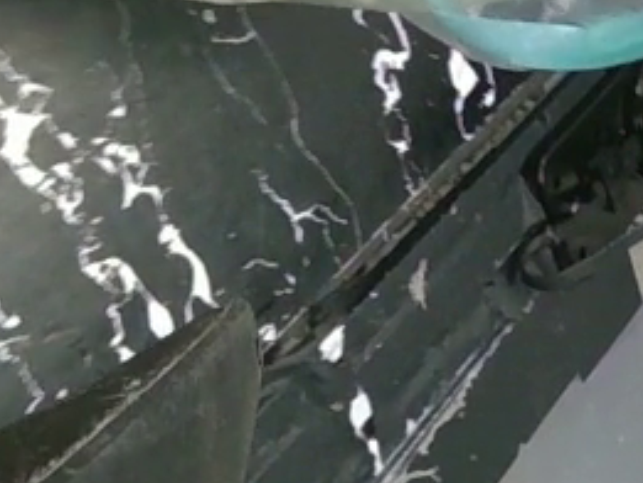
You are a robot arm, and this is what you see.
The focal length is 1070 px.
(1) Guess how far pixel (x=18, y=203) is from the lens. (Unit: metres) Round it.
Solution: 0.31 m.
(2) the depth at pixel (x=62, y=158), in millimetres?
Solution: The depth is 314 mm.
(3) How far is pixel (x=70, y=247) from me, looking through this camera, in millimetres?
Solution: Roughly 318 mm from the viewpoint.
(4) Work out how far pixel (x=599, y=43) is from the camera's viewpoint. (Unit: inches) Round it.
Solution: 9 in from the camera.
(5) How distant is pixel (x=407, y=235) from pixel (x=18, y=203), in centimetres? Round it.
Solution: Close to 16 cm.
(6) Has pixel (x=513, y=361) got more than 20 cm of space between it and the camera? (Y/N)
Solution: Y
